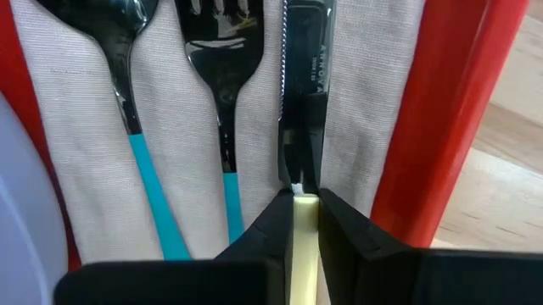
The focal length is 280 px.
how far left-right is the white napkin near (377,22) relative to the hand right 0.018 m
how far left right up down to get on the fork near (221,24) left 0.028 m, up 0.063 m
Would you say the knife near (308,13) is less than 0.04 m from the gripper's fingertips? True or false? false
The spoon near (112,20) is on the left or the right of the end effector? left
